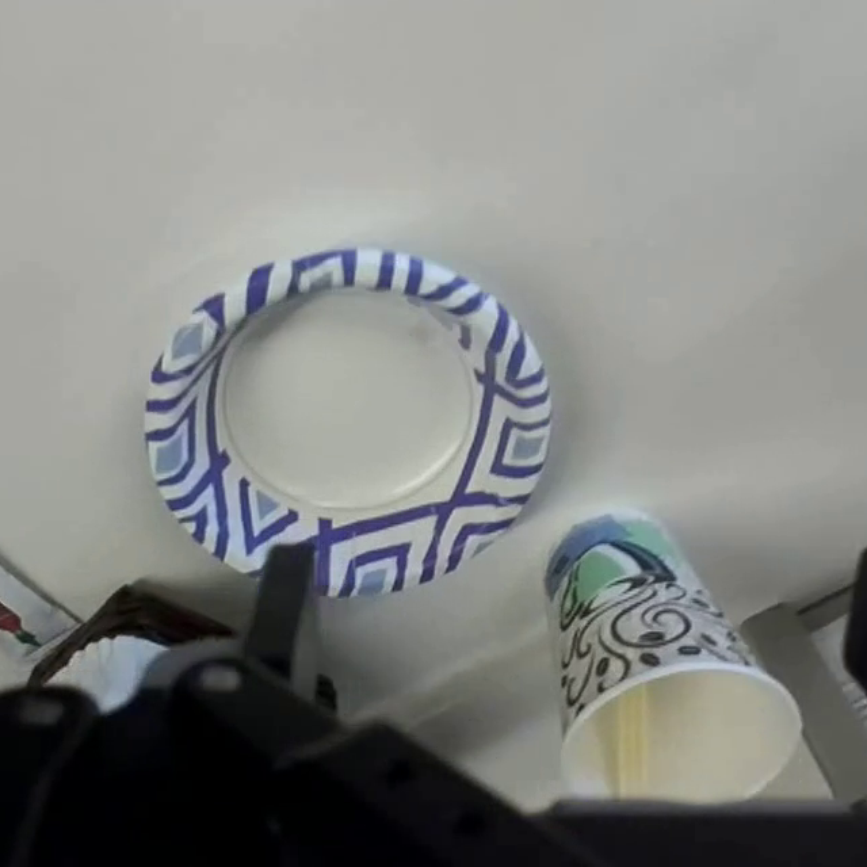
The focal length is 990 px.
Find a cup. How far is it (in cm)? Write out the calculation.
Position in the image: (653, 623)
Endpoints: (558, 667), (753, 649)
Apparent size = sqrt((753 - 558)**2 + (667 - 649)**2) = 196 px
True size ~ 7.1 cm
Depth = focal length * true size / apparent size = 990 * 7.1 / 196 = 35.9 cm
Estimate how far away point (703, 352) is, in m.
0.398
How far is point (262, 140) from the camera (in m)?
0.336
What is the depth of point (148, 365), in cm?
38.3
